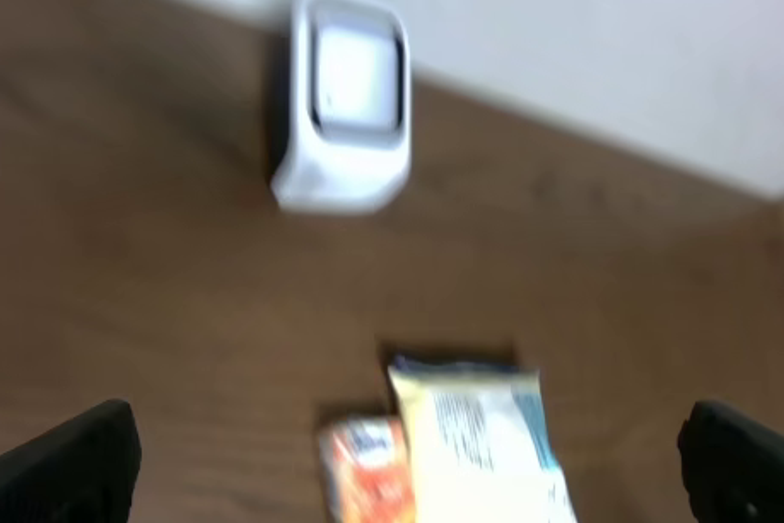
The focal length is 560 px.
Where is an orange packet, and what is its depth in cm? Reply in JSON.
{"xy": [364, 452], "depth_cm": 34.5}
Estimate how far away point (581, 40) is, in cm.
47.0
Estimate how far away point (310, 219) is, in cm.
40.8
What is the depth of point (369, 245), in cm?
43.1
